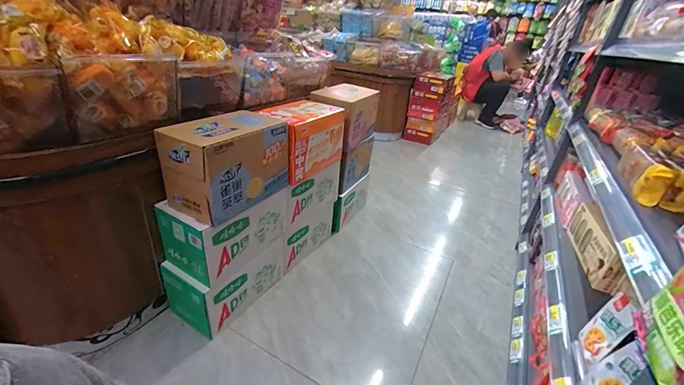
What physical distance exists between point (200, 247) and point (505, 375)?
3.095 ft

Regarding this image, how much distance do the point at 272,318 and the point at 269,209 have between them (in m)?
0.35

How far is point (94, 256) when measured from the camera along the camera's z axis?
85.3 cm

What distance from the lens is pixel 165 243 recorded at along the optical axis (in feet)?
2.94

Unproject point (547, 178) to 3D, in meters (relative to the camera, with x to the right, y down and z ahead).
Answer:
(0.917, -0.060, 1.377)

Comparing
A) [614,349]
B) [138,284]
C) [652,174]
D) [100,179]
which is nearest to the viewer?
[614,349]

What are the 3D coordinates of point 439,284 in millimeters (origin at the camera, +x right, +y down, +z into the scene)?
(383, 361, 1216)

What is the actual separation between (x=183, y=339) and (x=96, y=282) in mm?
295

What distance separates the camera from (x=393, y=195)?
6.098 ft

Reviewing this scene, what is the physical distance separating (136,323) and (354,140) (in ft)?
3.40

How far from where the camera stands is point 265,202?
937 mm

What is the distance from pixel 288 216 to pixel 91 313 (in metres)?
0.63

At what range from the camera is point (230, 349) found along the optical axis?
0.91 meters

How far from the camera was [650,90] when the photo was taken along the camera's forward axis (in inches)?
56.37

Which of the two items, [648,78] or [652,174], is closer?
[652,174]

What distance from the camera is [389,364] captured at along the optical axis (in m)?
0.91

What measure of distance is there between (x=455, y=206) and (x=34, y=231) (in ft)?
8.10

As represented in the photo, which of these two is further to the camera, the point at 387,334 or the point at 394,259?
the point at 394,259

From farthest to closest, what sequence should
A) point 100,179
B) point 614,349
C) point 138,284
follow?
point 138,284 → point 100,179 → point 614,349

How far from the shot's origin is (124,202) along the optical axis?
0.82 meters

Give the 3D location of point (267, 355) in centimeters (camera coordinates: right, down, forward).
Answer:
(-21.6, 46.9, 88.9)

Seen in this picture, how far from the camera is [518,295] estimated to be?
3.567ft

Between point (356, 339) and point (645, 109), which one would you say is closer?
point (356, 339)
